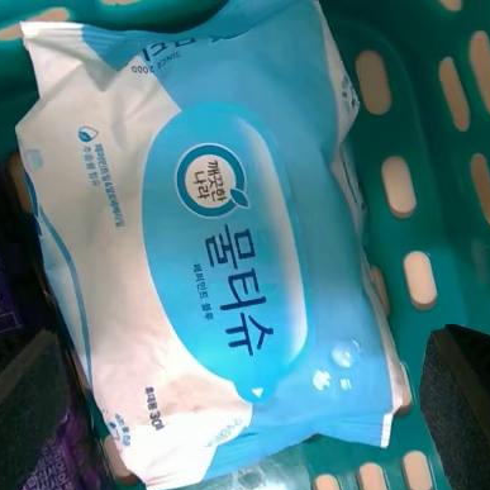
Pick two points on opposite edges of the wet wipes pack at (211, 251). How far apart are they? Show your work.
Real size ≈ 13.4 cm
Opposite edges: (173, 34), (248, 463)
Size in the image = √((248 - 173)² + (463 - 34)²) = 436 px
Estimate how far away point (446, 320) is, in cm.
18.4
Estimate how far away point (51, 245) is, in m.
0.14
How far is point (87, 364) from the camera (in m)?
0.14
